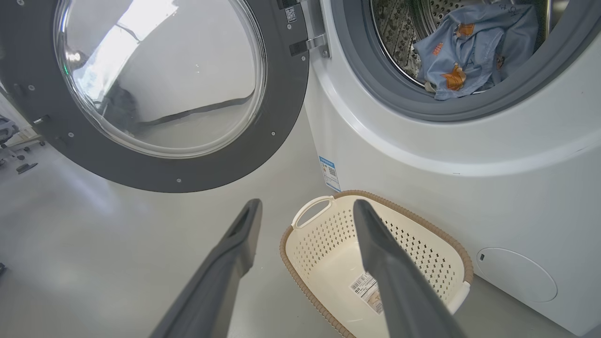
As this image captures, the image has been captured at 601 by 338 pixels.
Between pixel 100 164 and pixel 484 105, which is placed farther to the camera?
pixel 100 164

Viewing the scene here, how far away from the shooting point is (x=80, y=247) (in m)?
0.76

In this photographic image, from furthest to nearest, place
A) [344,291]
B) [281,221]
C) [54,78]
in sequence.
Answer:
[281,221] > [344,291] > [54,78]

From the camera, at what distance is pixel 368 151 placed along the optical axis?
0.45 metres

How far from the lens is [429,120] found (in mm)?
339

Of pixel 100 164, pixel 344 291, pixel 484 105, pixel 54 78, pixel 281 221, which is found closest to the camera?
pixel 484 105

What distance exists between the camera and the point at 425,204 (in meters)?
0.40

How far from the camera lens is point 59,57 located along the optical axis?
0.30 m

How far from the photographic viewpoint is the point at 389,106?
1.234ft

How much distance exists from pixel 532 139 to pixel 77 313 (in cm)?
96.7

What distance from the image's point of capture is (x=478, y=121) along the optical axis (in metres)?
0.28

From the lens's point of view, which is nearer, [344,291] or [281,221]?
[344,291]

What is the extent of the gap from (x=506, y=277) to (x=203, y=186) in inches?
21.28

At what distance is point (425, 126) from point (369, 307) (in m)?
0.33

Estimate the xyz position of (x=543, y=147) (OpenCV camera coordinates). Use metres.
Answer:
(0.260, -0.024, 0.231)

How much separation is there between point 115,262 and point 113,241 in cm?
10.5

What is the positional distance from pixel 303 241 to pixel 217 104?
1.008ft

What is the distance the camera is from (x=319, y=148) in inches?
23.85

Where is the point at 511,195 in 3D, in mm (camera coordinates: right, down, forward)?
(261, 32, 273)

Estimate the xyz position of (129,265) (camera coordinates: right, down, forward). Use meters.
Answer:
(-0.485, 0.276, 0.645)

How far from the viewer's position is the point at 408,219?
40.5 cm

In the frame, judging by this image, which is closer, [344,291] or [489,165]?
[489,165]

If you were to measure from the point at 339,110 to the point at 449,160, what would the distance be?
0.708ft
